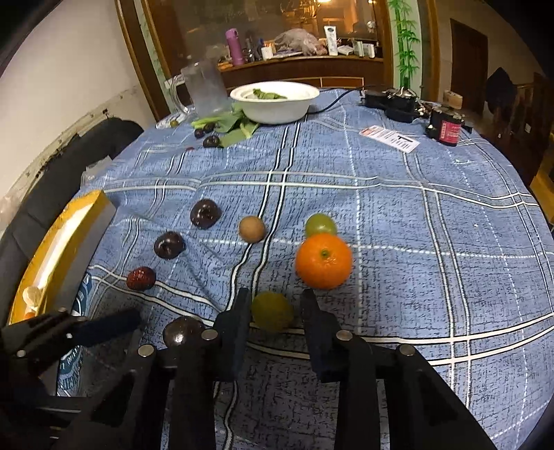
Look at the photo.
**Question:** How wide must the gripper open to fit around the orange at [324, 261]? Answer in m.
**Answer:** 0.035 m

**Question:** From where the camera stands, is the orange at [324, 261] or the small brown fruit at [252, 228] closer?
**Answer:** the orange

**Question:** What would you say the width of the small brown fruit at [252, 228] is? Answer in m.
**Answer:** 0.022 m

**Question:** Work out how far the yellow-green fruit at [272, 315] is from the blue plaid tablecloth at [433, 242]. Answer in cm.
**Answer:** 13.9 cm

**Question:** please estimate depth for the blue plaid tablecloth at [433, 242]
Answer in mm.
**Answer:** 138 mm

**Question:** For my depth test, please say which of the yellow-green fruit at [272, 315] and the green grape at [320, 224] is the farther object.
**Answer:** the green grape

